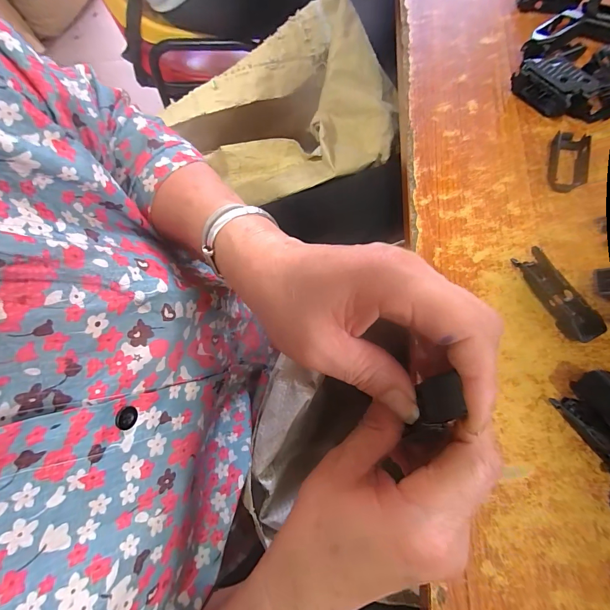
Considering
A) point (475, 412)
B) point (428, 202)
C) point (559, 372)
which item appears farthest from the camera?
point (428, 202)

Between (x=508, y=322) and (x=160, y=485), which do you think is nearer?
(x=160, y=485)

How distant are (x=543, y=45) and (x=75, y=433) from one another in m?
0.42

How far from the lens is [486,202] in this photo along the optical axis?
258 mm

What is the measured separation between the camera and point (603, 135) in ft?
0.86

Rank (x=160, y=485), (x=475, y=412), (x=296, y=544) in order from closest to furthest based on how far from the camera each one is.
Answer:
1. (x=475, y=412)
2. (x=296, y=544)
3. (x=160, y=485)

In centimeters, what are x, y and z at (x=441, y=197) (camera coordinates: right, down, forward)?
(10.7, -8.4, 26.3)

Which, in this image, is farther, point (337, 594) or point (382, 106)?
point (382, 106)

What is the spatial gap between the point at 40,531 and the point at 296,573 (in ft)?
0.37

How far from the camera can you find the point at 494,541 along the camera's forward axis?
0.645 ft

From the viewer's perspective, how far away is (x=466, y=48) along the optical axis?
0.30 m

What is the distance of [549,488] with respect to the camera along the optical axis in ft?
0.66

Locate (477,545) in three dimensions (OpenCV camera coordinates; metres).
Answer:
(0.103, 0.143, 0.198)

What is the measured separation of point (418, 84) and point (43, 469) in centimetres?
37.3

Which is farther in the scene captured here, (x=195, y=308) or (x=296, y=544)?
(x=195, y=308)

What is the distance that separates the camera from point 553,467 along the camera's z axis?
203 mm

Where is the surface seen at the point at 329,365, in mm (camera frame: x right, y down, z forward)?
(11, 28, 157)

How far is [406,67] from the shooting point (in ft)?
1.00

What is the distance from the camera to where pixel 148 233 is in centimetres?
24.3

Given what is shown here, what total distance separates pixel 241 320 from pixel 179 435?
12.4cm

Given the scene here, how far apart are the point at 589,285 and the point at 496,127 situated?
0.15m

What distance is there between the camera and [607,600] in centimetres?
18.4

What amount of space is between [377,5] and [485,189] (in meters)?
0.49
